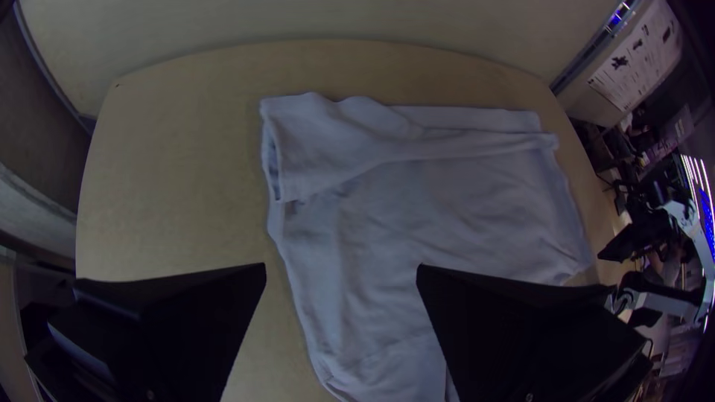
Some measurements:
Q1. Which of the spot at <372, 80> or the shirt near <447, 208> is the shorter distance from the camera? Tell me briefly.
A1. The shirt near <447, 208>.

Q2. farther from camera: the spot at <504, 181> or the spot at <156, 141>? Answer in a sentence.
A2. The spot at <504, 181> sits farther back.

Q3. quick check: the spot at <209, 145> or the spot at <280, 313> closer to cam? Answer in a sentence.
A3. Pretty sure it's the spot at <280, 313>.

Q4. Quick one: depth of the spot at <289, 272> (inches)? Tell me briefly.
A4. Depth: 9.9 inches.

